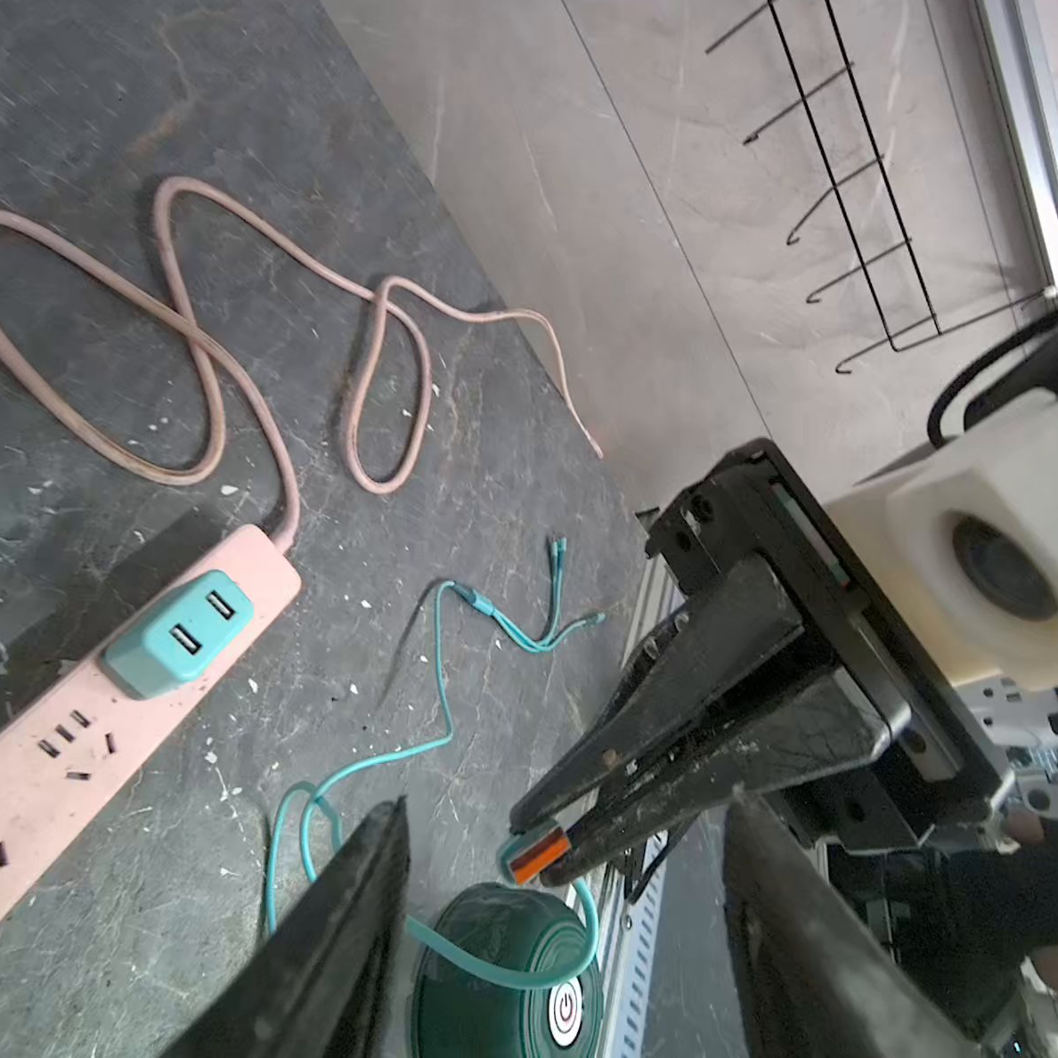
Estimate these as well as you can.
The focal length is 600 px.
width of the teal adapter: 1.1in.
